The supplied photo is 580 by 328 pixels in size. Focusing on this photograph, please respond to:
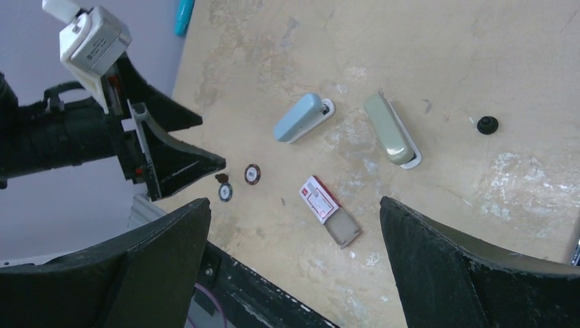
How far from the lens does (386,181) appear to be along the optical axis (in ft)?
1.352

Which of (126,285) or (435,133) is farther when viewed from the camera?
(435,133)

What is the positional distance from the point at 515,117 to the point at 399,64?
15.9cm

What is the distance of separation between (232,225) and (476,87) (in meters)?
0.463

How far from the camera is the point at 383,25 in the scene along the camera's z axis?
436 mm

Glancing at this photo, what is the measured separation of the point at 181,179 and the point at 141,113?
92 mm

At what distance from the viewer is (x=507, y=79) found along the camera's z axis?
13.31 inches

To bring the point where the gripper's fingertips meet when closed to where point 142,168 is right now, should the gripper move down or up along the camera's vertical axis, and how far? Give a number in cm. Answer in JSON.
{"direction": "up", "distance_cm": 2.6}

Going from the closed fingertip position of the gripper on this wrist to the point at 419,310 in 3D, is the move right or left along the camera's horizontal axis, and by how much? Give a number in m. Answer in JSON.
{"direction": "right", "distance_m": 0.044}

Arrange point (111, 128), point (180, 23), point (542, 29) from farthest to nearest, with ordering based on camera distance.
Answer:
point (180, 23) > point (542, 29) > point (111, 128)

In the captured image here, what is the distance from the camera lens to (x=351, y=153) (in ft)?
1.467

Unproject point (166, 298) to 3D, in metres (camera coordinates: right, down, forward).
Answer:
(-0.044, 0.044, 0.100)

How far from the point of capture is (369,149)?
0.430 m

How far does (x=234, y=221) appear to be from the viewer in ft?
1.918

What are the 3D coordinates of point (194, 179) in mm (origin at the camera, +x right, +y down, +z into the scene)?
(-108, 12, 318)

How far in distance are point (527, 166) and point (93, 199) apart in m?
0.878

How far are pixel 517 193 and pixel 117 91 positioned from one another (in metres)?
0.422

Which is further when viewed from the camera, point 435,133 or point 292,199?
point 292,199

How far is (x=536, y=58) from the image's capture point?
1.063 ft

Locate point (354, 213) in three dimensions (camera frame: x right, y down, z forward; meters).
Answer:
(0.087, 0.067, 0.435)

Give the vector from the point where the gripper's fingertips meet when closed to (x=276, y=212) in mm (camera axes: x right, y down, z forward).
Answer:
(-31, 51, 374)

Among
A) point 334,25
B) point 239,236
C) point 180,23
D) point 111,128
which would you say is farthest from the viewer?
point 180,23

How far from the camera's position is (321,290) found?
1.493 ft

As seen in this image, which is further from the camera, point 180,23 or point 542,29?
point 180,23

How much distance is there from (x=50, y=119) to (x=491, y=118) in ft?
1.451

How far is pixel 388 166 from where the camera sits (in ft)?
1.353

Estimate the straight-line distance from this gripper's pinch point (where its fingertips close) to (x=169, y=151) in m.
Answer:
0.183
